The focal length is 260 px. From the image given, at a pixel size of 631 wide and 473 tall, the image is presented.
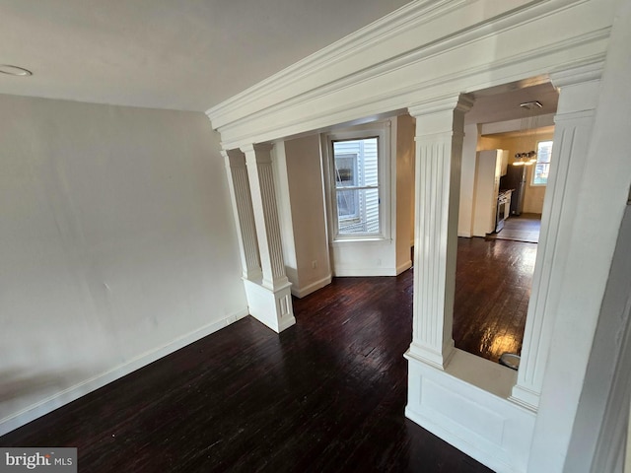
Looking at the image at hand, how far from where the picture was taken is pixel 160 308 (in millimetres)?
2549

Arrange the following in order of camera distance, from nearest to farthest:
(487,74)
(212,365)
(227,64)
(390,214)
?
(487,74) < (227,64) < (212,365) < (390,214)

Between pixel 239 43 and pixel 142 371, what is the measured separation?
2801 millimetres

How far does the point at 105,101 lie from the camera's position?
2.06 meters

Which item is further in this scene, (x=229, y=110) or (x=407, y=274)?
(x=407, y=274)

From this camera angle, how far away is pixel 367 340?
263cm

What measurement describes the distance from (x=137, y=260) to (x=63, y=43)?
1.66 meters

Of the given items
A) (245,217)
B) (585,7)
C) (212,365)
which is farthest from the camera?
(245,217)

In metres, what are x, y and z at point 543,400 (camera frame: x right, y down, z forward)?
(0.97, 0.70, 1.11)

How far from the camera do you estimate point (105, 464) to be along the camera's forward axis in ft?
5.53

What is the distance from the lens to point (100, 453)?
1755mm

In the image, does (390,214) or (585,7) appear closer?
(585,7)

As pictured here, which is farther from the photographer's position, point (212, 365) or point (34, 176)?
point (212, 365)

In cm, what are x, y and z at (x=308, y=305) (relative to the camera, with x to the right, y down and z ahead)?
(-10, 89, 336)

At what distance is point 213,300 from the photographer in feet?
9.53

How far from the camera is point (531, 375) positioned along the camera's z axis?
4.08ft

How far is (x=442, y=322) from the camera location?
1487 mm

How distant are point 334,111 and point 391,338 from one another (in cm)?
216

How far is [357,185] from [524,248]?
3.55 meters

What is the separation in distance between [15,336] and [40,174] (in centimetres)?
120

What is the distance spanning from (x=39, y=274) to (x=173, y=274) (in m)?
0.91

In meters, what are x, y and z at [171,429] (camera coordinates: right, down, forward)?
(-1.04, 1.39, 1.88)

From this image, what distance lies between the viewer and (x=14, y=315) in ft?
6.22
